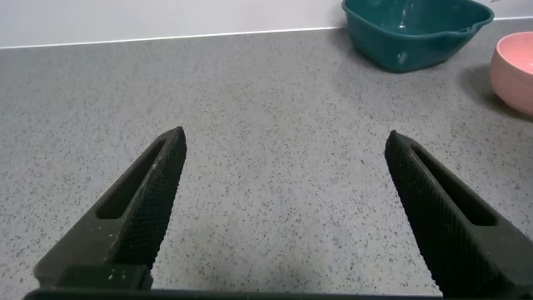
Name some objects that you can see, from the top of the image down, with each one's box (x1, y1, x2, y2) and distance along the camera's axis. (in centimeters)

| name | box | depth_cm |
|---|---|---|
| teal plastic container | [342, 0, 494, 72] | 39.8 |
| pink bowl | [490, 32, 533, 115] | 34.3 |

